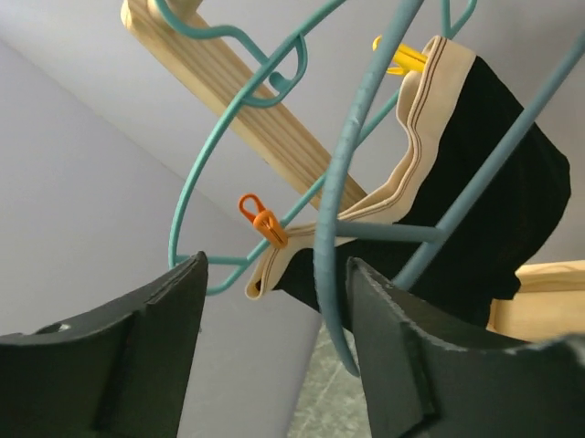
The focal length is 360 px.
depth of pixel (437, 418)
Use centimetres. 6.5 centimeters
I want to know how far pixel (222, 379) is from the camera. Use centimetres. 64.1 centimeters
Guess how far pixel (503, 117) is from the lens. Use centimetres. 28.3 centimeters
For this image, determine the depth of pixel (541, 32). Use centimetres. 31.5 centimeters
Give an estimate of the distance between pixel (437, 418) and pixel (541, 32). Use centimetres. 37.8 centimeters
